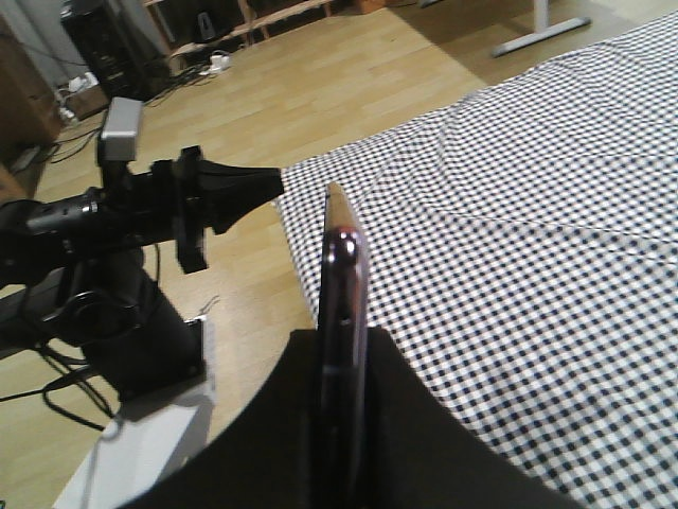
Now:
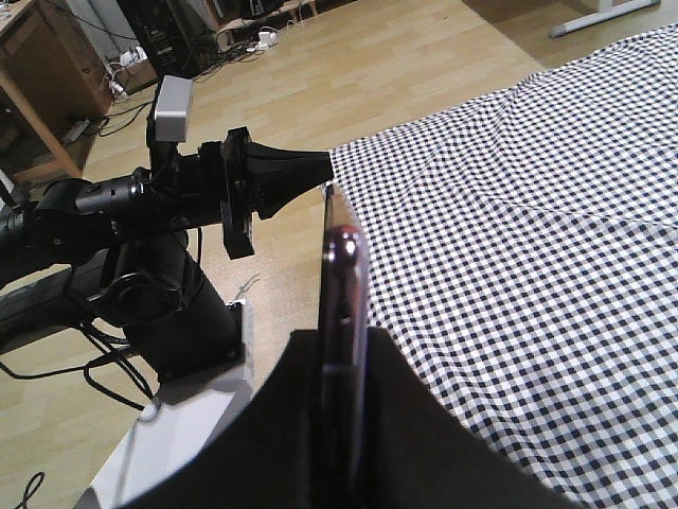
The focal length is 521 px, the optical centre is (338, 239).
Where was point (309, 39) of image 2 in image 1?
[262, 62]
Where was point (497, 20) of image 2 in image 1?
[442, 41]
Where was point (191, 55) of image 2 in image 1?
[143, 80]
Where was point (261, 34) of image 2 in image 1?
[213, 58]
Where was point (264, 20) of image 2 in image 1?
[216, 44]
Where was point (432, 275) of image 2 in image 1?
[385, 285]
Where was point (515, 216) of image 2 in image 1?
[461, 226]
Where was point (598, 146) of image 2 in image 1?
[534, 158]
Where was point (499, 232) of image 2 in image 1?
[446, 242]
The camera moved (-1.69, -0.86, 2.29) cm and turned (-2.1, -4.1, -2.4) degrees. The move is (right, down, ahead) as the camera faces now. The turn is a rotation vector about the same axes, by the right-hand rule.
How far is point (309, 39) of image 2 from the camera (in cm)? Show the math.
In image 1: (262, 62)
Lens distortion: small
Corrected for the turn = (262, 62) rotated by (2.1, 4.1, 2.4) degrees = (307, 40)
Parallax in x = 307 - 309 = -2 px, too small to triangulate
Depth ≈ 332.7 cm
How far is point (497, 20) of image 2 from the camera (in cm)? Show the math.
In image 1: (442, 41)
Lens distortion: small
Corrected for the turn = (442, 41) rotated by (2.1, 4.1, 2.4) degrees = (492, 21)
Parallax in x = 492 - 497 = -5 px, too small to triangulate
Depth ≈ 277.2 cm
